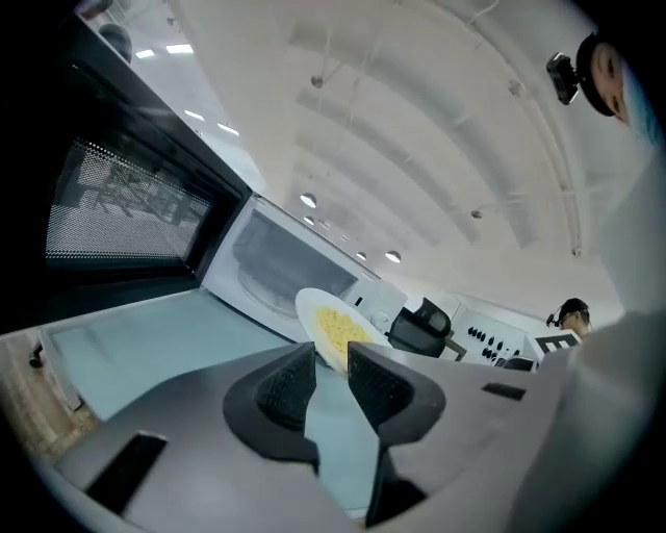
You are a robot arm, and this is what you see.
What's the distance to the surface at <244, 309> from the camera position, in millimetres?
Approximately 329 millimetres.
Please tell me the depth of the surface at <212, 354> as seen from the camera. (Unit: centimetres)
19 centimetres from the camera.
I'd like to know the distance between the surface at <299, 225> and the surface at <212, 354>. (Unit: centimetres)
About 28 centimetres.
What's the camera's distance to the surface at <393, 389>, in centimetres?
Looks like 7 centimetres.
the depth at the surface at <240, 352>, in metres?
The camera is 0.24 metres from the surface at <240, 352>.
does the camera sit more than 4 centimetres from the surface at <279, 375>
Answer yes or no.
Yes.
